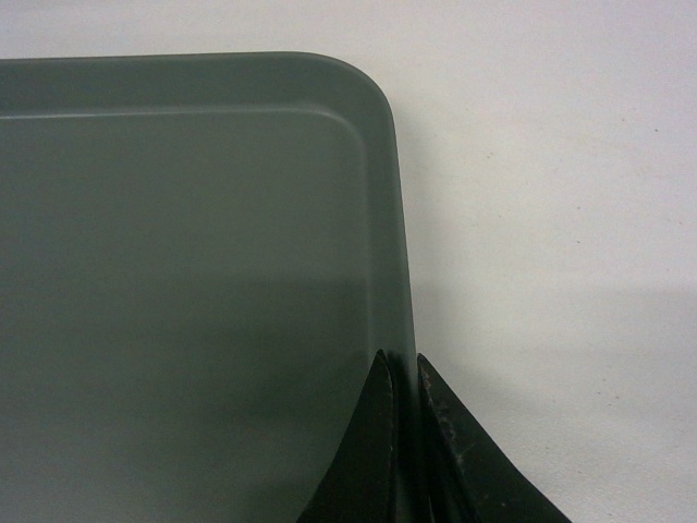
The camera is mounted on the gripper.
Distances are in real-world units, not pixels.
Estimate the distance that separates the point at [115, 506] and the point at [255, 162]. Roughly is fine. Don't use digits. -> ten centimetres
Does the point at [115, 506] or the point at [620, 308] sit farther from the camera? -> the point at [620, 308]
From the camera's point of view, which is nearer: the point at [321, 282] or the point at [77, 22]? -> the point at [321, 282]
